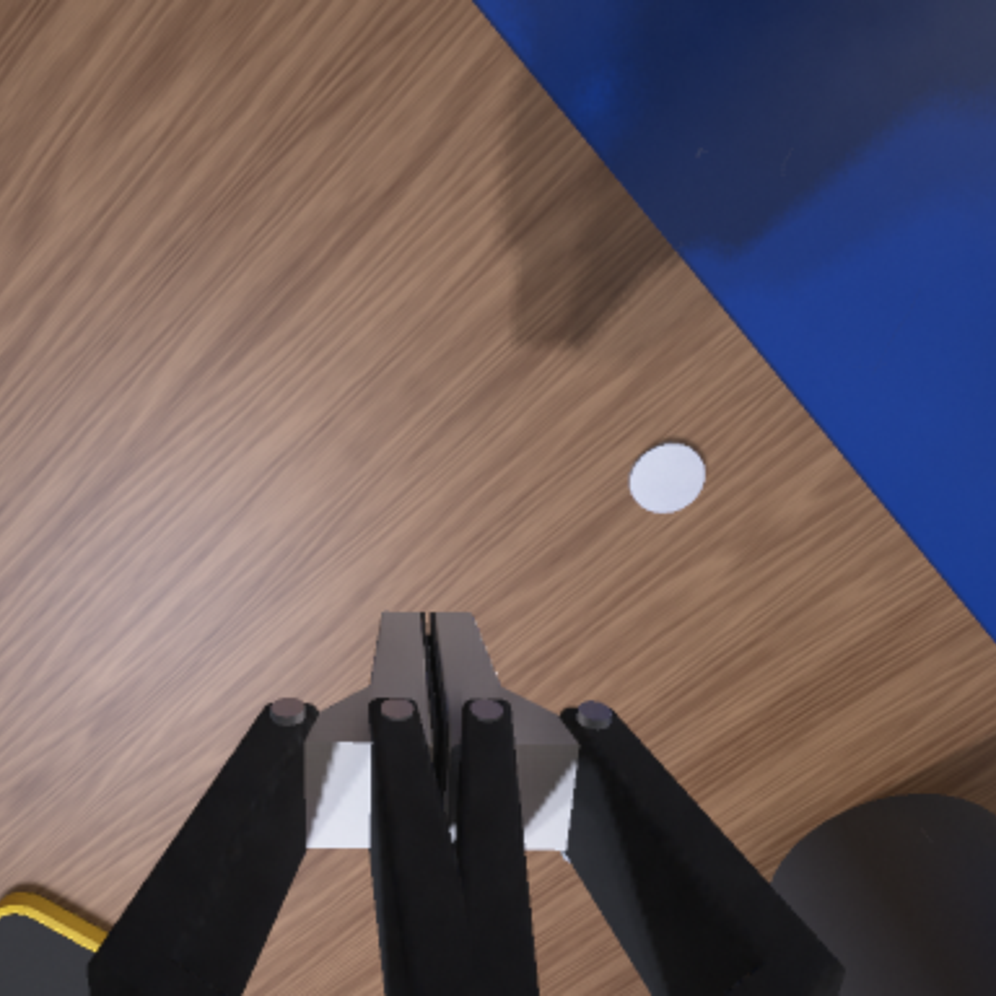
fingertip-to-coin at x=667, y=478 lateral offset ... right: 6.7cm
the surface at x=149, y=286 left-right offset from the fingertips ... left: 6.4cm
lateral correction for the surface at x=133, y=351 ... left: 7.0cm
jaw tips to the coin at x=667, y=478 forward along the gripper's pointing direction ... 7.2cm
the surface at x=149, y=286 depth from viewpoint ... 19.7cm
